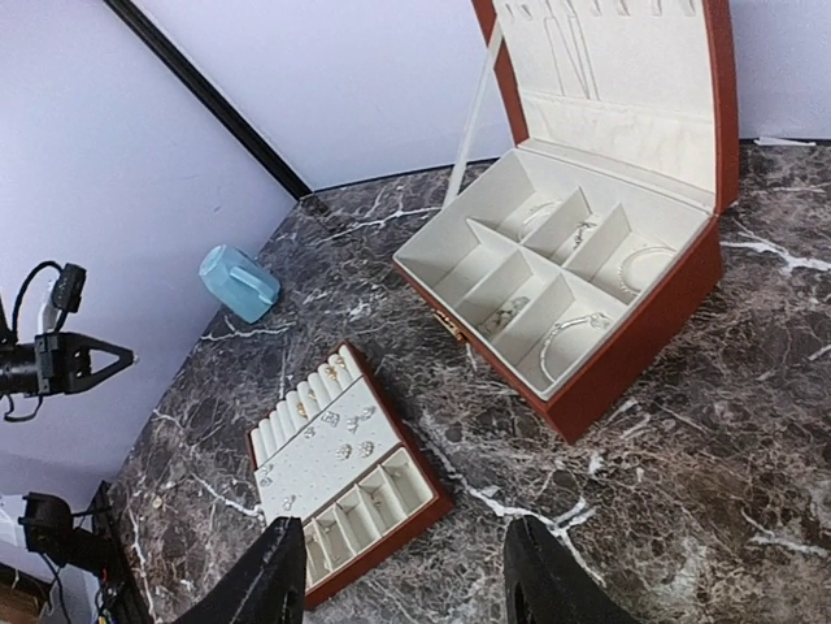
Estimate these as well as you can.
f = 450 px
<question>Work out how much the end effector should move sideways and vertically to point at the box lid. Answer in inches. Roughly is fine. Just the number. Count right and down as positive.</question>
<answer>[6, -5]</answer>
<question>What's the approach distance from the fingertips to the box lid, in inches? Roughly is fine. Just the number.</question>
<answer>10</answer>
